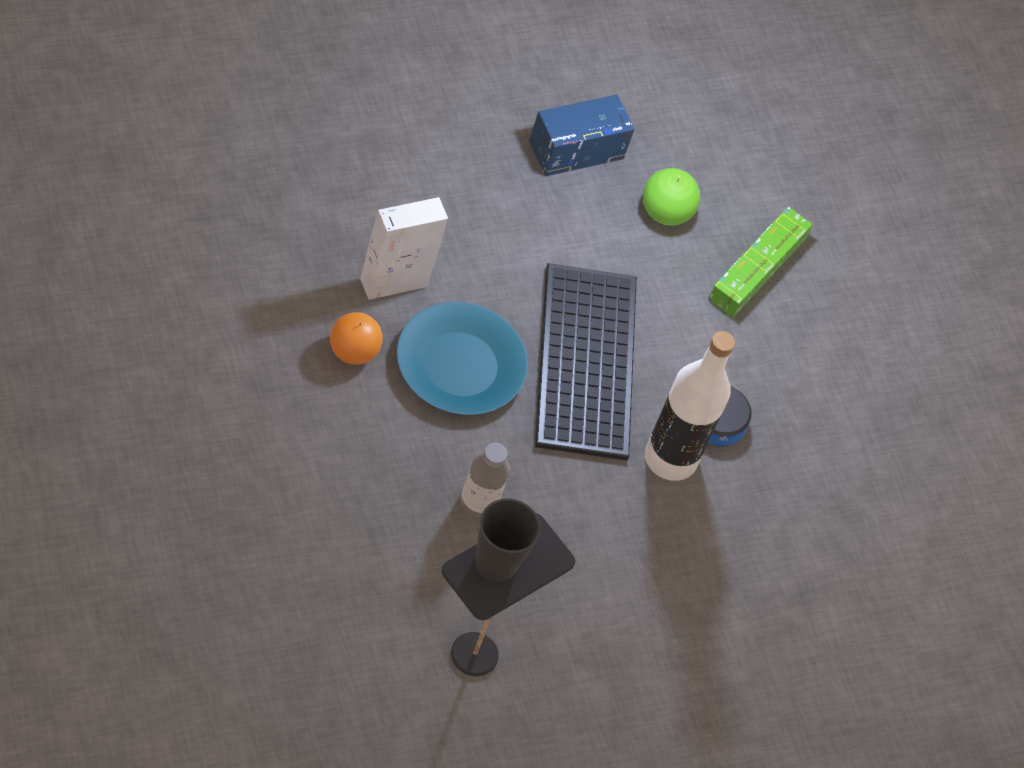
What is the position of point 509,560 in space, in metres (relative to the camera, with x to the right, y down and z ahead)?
(-0.003, 0.215, 3.744)

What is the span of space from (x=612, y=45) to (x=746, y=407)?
2.172 feet

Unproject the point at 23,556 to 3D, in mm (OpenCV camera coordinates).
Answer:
(-633, 224, 3991)

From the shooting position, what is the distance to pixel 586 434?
4.227 metres

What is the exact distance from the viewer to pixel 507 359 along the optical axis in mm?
4276

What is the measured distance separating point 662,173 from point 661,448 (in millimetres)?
455

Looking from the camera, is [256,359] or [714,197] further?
[714,197]

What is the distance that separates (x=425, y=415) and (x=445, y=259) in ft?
0.861

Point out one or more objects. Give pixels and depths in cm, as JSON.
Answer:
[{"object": "keyboard", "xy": [586, 362], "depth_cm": 429.2}]

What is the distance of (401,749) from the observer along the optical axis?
3945 millimetres

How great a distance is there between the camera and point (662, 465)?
4210 mm

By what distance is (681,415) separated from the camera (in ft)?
13.461

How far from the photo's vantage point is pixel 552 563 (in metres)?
3.836

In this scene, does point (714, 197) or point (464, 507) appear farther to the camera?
point (714, 197)

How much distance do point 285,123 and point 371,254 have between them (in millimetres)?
304

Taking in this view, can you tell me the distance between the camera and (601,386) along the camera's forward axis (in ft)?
14.018

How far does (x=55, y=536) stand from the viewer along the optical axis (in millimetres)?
4014
